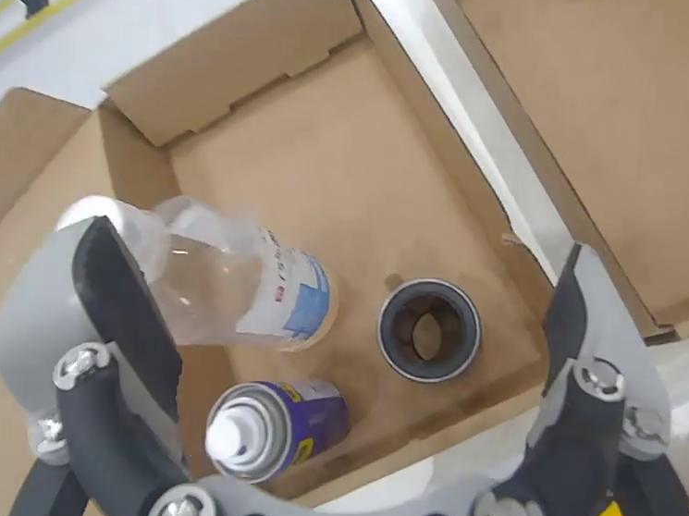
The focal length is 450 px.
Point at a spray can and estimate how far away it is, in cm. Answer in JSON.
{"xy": [276, 422], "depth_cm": 19.7}
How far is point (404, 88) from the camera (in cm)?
32.3
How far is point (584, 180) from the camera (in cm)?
28.5
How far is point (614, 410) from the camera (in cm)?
7.7
